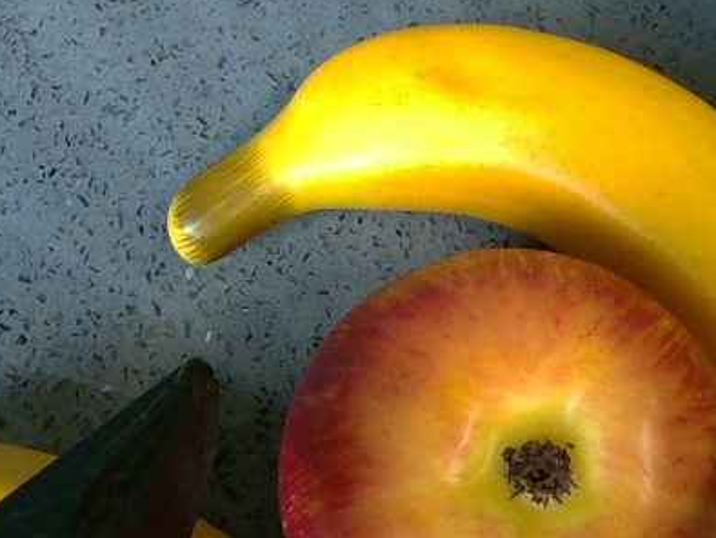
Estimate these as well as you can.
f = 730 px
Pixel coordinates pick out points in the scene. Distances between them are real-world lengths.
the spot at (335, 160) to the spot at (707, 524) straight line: 0.095 meters
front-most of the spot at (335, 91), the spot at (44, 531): the spot at (44, 531)
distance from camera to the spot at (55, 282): 0.178 meters
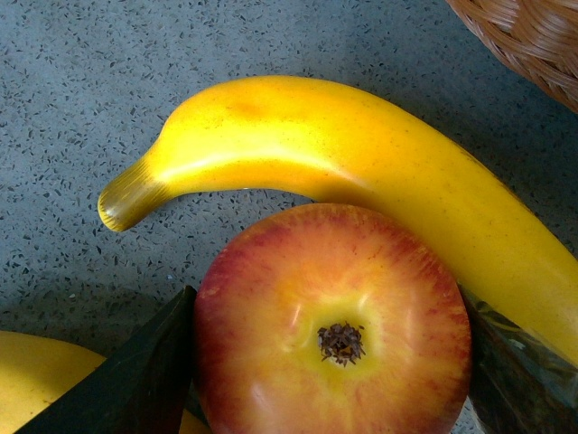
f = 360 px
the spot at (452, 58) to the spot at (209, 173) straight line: 0.130 meters
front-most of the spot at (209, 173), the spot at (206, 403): the spot at (206, 403)
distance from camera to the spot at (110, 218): 0.134 meters
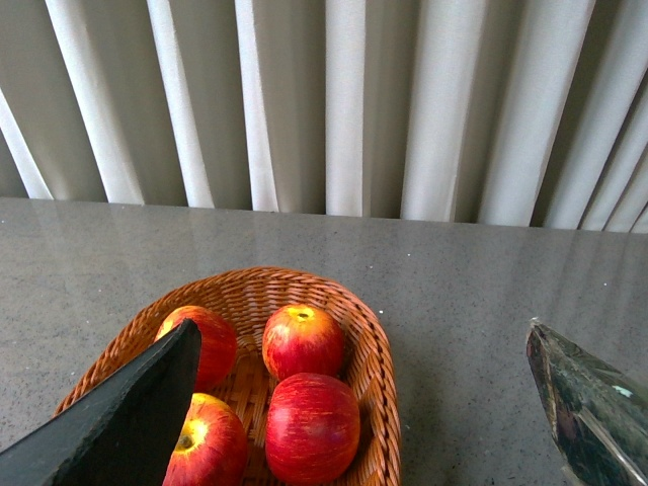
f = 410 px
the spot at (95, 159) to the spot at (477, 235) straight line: 0.691 meters
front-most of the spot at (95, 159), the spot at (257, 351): the spot at (257, 351)
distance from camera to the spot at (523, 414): 0.362 meters
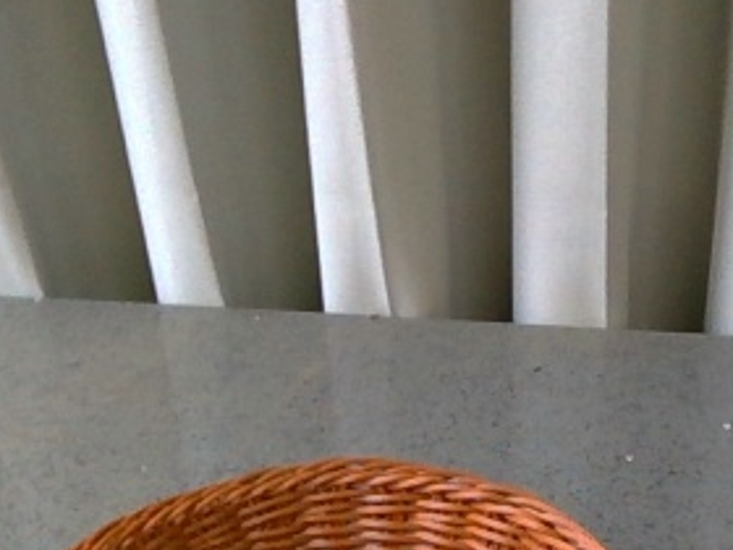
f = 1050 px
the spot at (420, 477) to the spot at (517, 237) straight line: 0.298 meters
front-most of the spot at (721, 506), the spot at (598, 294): the spot at (721, 506)
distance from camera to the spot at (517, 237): 0.687 meters
